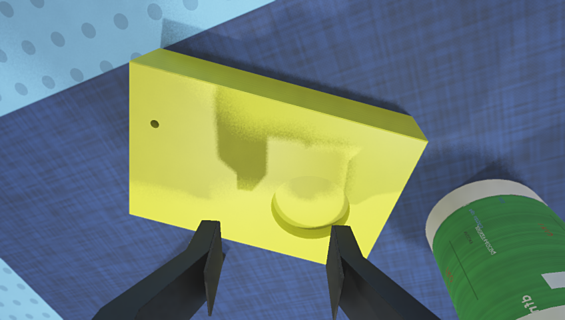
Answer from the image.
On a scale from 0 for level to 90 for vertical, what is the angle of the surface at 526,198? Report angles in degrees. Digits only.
89
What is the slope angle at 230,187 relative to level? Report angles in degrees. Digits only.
0
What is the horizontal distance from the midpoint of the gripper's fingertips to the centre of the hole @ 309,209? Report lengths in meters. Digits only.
0.015
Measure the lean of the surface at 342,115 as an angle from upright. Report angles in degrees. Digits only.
1
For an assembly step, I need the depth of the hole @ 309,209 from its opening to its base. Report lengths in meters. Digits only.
0.008
